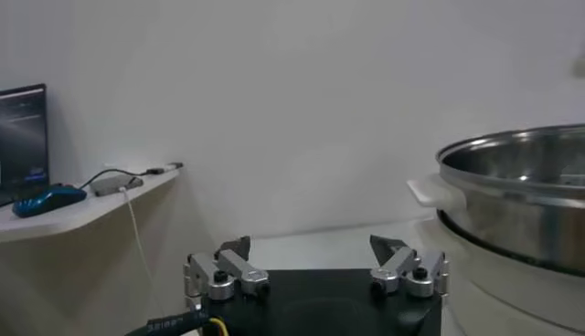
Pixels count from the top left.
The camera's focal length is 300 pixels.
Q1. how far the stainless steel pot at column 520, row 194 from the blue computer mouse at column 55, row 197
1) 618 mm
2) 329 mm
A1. 1

